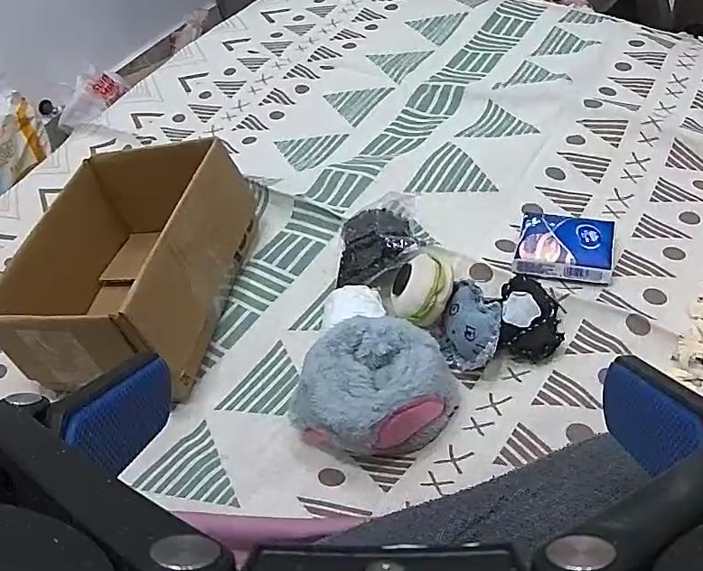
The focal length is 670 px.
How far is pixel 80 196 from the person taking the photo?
58.7cm

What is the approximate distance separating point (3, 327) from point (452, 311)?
32.8 cm

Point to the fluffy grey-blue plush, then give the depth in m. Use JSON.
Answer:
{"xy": [377, 388], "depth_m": 0.402}

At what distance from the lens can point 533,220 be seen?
497 millimetres

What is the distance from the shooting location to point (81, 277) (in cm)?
58.1

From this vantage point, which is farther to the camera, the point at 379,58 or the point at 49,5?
the point at 49,5

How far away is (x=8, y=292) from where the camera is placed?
0.50 meters

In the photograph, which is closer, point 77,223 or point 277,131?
point 77,223

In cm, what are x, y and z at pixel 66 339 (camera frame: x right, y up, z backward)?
(-19.8, -4.2, -44.1)

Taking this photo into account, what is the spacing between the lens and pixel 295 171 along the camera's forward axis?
649 mm

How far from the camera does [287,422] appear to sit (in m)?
0.45

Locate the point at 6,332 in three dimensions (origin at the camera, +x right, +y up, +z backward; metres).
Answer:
(-0.258, -0.042, -0.461)

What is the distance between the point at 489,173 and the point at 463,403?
220mm

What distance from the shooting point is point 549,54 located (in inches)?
26.37

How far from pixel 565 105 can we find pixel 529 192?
0.12 m

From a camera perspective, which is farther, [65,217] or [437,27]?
[437,27]

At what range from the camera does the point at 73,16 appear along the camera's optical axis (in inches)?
62.77

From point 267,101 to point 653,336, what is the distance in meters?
0.51
